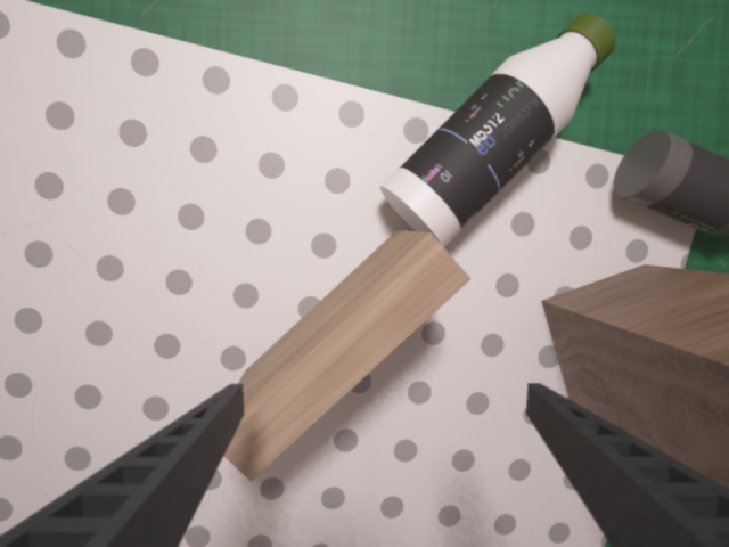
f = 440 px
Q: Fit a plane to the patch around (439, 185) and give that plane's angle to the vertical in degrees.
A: 79
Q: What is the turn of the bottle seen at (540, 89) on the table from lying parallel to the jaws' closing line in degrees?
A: 44
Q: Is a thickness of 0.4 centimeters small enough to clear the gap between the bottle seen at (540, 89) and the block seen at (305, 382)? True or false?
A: True
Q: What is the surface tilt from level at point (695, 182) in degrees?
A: 15
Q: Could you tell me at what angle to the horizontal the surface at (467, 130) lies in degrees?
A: 34
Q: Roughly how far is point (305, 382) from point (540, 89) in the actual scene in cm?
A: 19.4
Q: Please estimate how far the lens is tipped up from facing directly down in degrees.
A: 8
